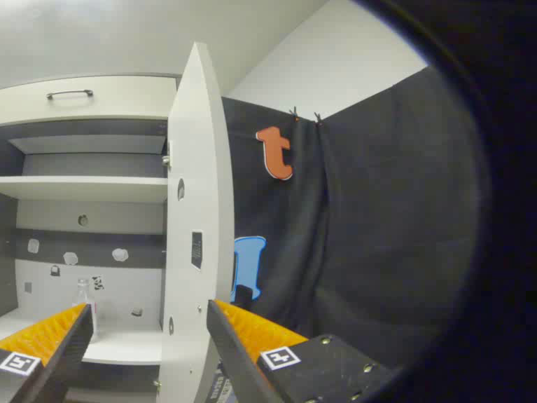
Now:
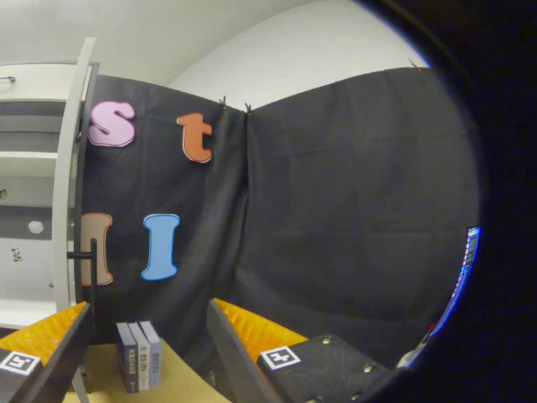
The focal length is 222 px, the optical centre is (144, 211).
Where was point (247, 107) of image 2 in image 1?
[317, 117]
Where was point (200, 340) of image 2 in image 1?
hidden
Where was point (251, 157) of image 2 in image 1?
[328, 171]
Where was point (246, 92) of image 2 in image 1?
[312, 101]
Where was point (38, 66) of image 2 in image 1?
[115, 82]
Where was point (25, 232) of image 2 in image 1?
[108, 260]
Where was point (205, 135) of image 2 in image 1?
[284, 150]
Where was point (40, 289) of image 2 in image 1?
[123, 318]
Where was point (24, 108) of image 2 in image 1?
[107, 128]
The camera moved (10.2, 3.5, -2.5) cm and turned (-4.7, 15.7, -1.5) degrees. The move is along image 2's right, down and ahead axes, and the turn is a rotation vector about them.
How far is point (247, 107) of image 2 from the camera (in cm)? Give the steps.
Same point in image 1: (317, 117)
Lens distortion: too large to triangulate
Depth by eye ≈ 101.5 cm
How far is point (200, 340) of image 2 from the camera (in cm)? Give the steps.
Same point in image 1: hidden, so can't triangulate
Depth by eye ≈ 97.4 cm
